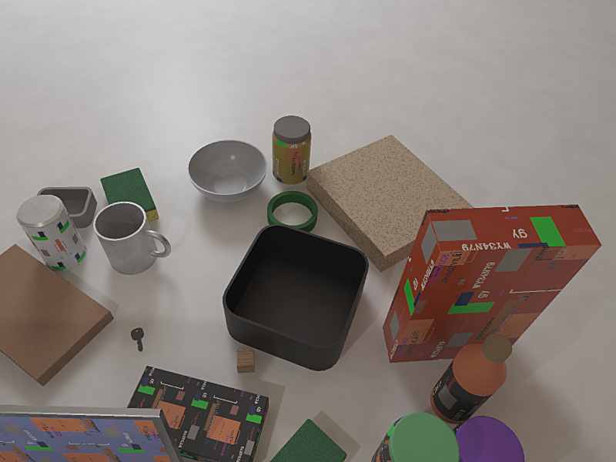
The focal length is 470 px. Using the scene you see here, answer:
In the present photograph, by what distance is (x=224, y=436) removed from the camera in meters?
0.602

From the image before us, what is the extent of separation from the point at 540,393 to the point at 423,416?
26.7 cm

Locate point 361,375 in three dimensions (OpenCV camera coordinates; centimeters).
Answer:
(7.9, 21.4, 70.1)

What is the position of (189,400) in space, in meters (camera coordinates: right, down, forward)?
(-0.158, 0.225, 0.627)

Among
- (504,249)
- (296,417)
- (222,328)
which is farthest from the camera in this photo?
(222,328)

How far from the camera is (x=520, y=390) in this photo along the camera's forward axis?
69.8cm

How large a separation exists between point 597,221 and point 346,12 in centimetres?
89.3

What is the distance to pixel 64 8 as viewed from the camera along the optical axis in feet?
4.315

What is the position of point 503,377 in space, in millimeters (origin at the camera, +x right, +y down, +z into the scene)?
(233, 175, 563)

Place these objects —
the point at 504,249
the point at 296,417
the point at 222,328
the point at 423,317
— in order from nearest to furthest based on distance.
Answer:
the point at 504,249
the point at 423,317
the point at 296,417
the point at 222,328

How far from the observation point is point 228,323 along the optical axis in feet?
2.291

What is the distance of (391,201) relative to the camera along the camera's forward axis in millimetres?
857

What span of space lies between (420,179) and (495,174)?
199 mm

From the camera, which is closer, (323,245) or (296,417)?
(296,417)

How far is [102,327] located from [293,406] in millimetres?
315

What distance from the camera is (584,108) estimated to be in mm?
1146

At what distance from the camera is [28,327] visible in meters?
0.696

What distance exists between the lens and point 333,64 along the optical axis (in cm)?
121.0

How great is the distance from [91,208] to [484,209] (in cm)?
67.0

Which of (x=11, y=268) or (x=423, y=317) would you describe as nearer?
(x=423, y=317)

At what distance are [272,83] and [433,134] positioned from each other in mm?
404

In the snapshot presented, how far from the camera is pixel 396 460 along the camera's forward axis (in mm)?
506

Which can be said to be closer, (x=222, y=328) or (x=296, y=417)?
(x=296, y=417)
